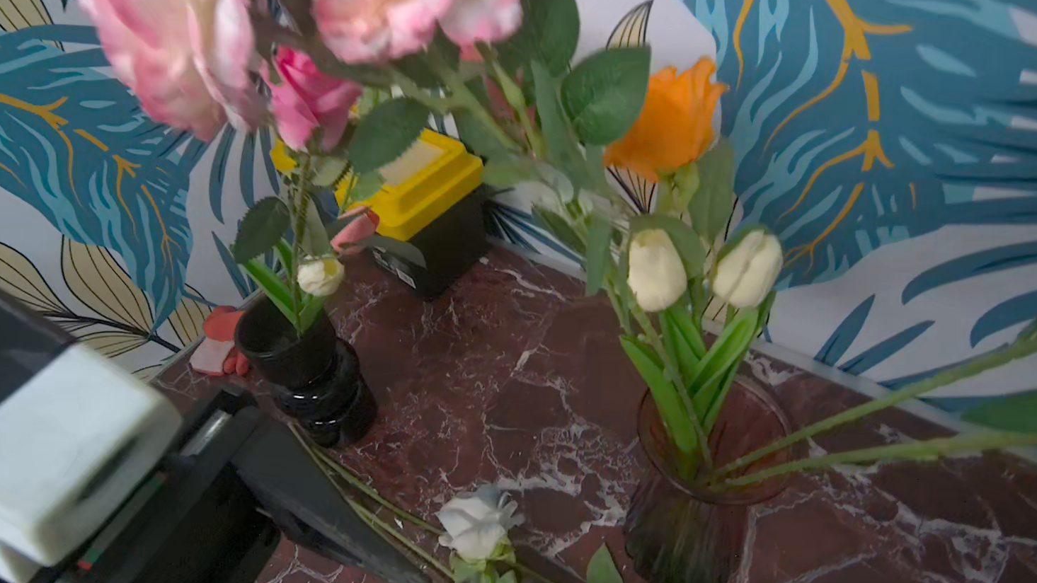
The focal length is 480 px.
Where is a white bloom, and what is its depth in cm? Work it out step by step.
Position in the image: (750, 267)
Opposite edges: (728, 254), (773, 283)
Size in pixels = sqrt((773 - 728)**2 + (283 - 254)**2) = 54 px
Physical size ~ 2.9 cm
Depth = focal length * physical size / size in pixels = 480 * 2.9 / 54 = 25.8 cm
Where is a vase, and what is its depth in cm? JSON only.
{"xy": [670, 550], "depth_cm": 39.2}
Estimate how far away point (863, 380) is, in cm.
56.8
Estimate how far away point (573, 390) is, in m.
0.604
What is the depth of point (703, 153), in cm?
28.6
